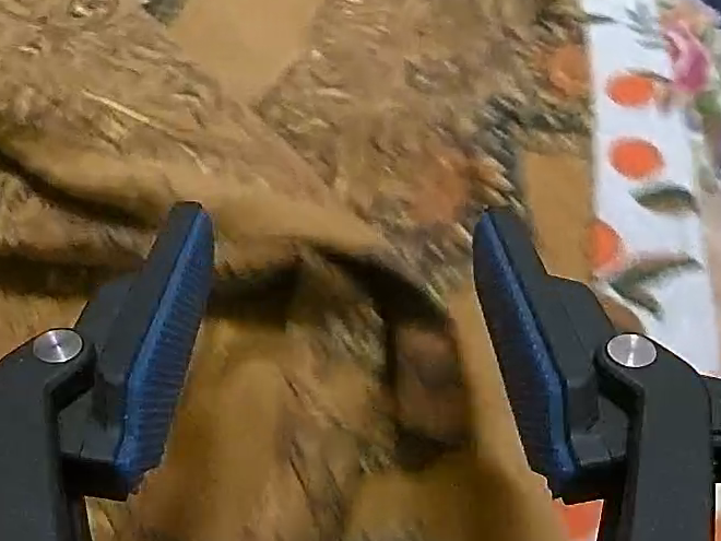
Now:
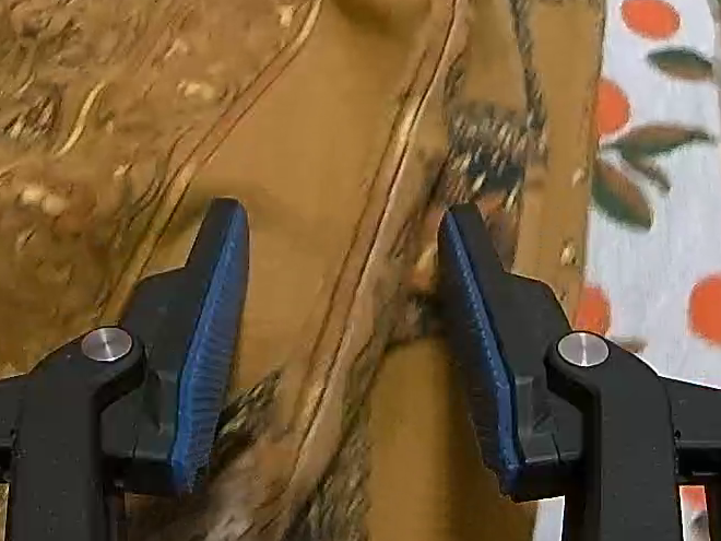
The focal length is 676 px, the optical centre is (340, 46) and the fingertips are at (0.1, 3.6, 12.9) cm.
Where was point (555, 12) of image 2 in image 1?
[548, 161]
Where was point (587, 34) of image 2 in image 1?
[578, 180]
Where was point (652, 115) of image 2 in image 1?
[642, 247]
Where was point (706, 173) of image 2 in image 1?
[694, 293]
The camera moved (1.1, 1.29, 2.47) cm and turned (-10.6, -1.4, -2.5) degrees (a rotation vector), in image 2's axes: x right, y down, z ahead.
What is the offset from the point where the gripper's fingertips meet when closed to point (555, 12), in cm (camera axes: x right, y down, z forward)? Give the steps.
In image 1: (548, 161)
Lens distortion: too large to triangulate
Depth ≈ 20.6 cm
Right of the camera ≈ 6.8 cm
Down from the camera ≈ -1.1 cm
Offset = (right, down, depth) - fingertips = (6.8, -1.1, 20.6) - (0.1, 3.6, 12.9) = (6.7, -4.7, 7.7) cm
Would the fingertips close on that exact spot? no
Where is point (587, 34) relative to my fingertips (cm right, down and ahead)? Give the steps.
In image 1: (578, 180)
Lens distortion: too large to triangulate
Depth ≈ 20.2 cm
Right of the camera ≈ 7.7 cm
Down from the camera ≈ -0.4 cm
Offset = (right, down, depth) - fingertips = (7.7, -0.4, 20.2) - (0.1, 3.6, 12.9) = (7.6, -4.0, 7.3) cm
Would the fingertips close on that exact spot? no
